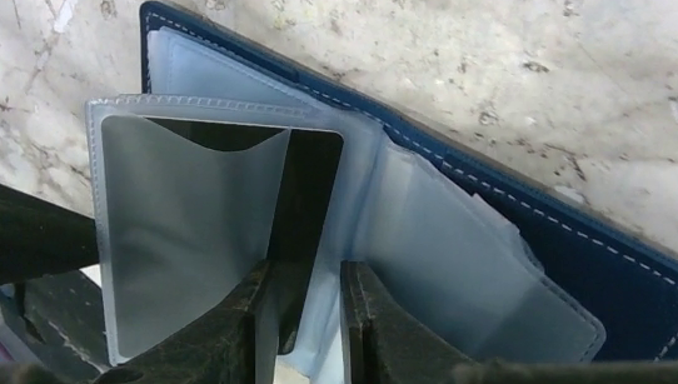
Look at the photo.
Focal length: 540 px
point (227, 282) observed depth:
15.3 cm.
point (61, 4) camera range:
19.7 cm.
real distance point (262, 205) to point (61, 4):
12.2 cm.
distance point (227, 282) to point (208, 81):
5.5 cm.
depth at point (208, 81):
14.4 cm.
